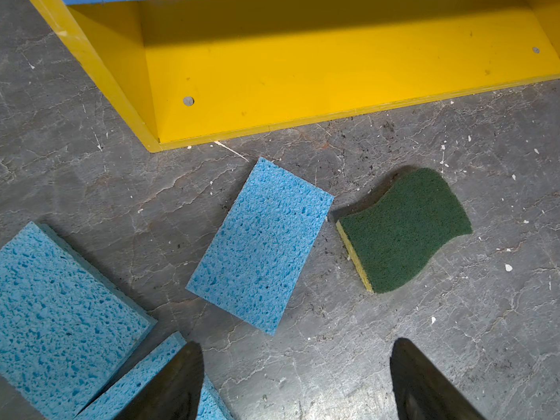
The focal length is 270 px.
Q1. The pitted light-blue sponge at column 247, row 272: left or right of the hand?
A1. Left.

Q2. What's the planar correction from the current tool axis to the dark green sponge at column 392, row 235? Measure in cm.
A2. 8.1 centimeters right / 3.3 centimeters down.

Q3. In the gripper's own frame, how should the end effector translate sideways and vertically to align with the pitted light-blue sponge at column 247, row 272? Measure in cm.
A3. 4.0 centimeters left / 4.9 centimeters down.

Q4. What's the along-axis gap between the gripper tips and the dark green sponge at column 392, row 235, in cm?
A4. 13.2 centimeters.

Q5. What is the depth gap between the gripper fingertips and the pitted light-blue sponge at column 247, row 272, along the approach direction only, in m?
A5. 0.106 meters.

